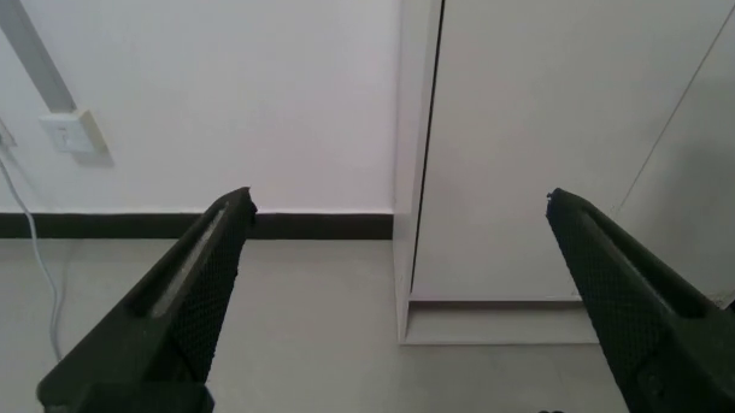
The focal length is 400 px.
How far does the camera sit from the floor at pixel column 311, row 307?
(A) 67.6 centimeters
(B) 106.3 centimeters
(A) 67.6 centimeters
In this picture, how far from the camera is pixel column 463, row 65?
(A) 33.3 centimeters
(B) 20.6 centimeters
(A) 33.3 centimeters
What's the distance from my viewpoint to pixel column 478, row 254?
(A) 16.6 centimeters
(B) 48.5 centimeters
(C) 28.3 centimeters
(B) 48.5 centimeters
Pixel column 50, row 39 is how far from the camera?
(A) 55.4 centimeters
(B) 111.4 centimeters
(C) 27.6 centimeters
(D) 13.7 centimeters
(A) 55.4 centimeters
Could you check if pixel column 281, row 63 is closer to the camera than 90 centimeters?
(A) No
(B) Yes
(B) Yes
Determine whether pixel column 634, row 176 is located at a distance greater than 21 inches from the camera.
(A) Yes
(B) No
(B) No
